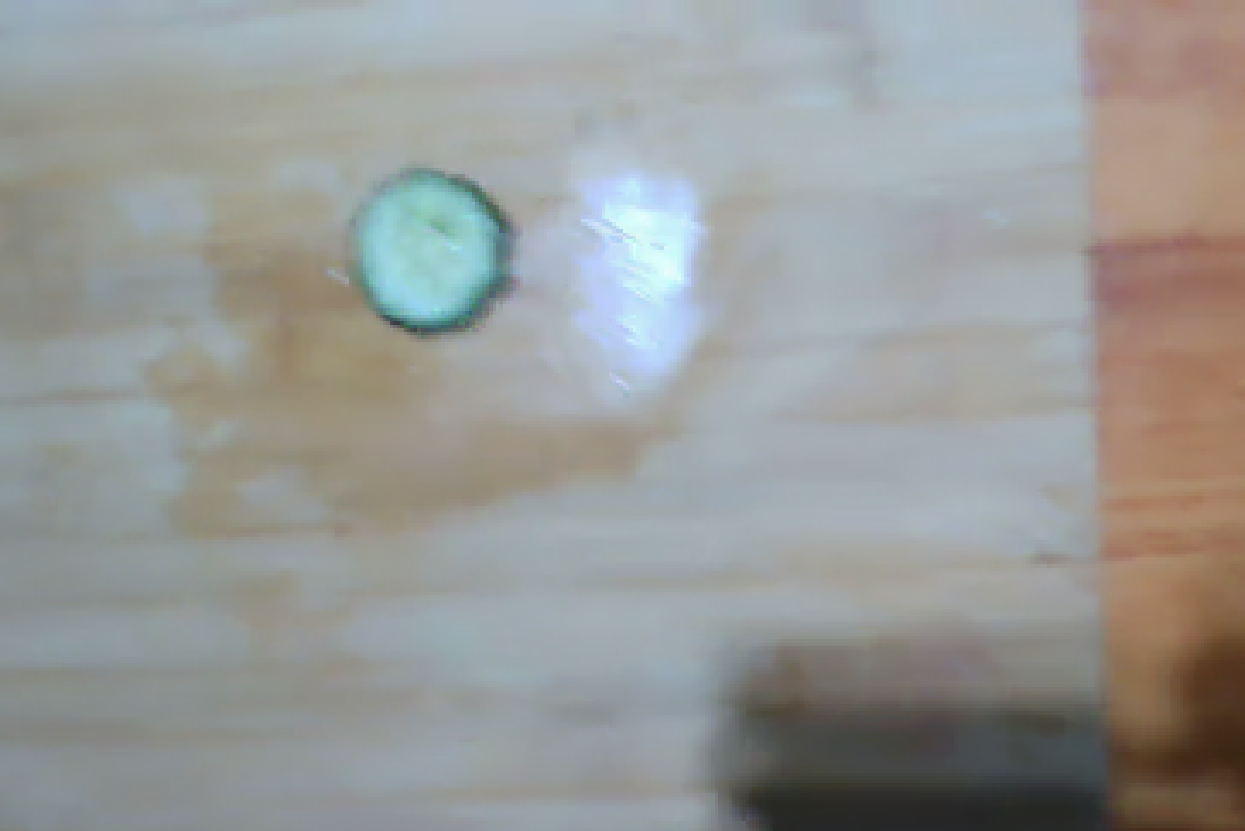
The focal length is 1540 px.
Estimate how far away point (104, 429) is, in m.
0.427
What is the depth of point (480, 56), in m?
0.400
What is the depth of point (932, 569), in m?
0.398
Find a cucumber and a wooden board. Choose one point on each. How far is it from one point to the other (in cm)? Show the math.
Cucumber: pixel (429, 254), depth ≈ 39.3 cm
Wooden board: pixel (401, 617), depth ≈ 42.2 cm
Difference in the image plane ≈ 9.3 cm
Depth difference = 42.2 - 39.3 = 2.9 cm
Straight-line distance = √(difference in the image plane² + depth difference²) = √(9.3² + 2.9²) = 9.7 cm
